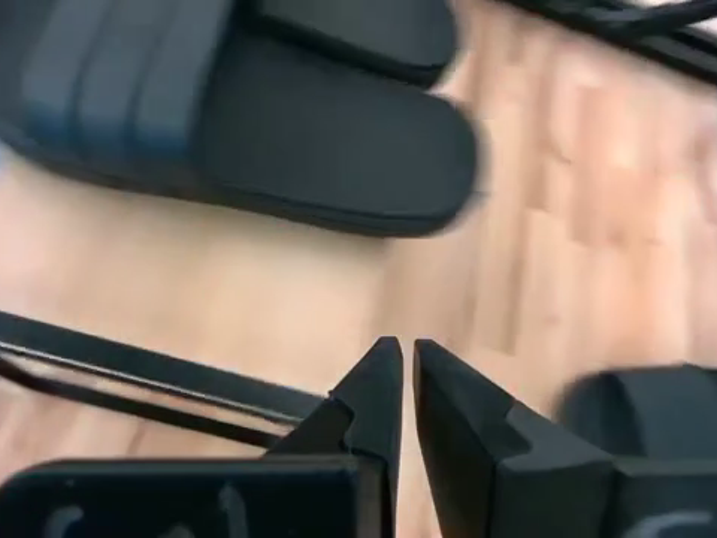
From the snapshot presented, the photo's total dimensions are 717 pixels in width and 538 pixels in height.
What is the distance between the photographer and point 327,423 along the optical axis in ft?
0.22

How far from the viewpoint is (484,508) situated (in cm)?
6.3

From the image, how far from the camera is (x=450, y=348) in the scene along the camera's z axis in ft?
1.34

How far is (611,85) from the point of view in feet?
1.90

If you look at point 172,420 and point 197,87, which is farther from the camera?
point 172,420

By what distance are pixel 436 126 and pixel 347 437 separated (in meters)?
0.24

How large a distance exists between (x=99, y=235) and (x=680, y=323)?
0.51 meters

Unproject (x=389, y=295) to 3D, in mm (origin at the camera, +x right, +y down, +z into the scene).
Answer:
(26, 22, 415)

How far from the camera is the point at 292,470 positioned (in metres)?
0.04

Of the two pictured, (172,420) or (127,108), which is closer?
(127,108)

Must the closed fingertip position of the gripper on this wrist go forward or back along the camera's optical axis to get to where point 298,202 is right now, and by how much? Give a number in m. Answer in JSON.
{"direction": "forward", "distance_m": 0.136}

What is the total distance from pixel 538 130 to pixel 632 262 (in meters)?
0.17

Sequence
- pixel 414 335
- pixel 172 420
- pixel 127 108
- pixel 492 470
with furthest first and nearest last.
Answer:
pixel 414 335 → pixel 172 420 → pixel 127 108 → pixel 492 470

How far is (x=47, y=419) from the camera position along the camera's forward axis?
0.33 m

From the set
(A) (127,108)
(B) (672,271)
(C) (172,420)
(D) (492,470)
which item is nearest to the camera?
(D) (492,470)

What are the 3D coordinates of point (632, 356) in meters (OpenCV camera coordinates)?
(0.254, 0.081, 0.442)

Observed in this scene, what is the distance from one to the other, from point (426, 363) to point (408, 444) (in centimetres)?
30.3

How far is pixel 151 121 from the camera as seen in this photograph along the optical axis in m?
0.22

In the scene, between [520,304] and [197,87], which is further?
[520,304]

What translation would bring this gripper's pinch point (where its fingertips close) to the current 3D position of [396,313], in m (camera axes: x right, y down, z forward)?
(0.021, 0.017, 0.300)

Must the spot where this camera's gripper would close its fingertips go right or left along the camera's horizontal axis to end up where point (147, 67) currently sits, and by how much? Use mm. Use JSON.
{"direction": "left", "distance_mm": 112}

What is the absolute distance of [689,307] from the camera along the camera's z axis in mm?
478

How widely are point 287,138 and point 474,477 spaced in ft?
0.73

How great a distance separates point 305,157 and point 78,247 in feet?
0.45

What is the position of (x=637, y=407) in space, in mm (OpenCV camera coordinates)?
(215, 106, 366)

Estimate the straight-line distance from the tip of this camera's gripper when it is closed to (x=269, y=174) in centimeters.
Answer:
16.4

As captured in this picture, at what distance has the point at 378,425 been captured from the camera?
0.07 meters
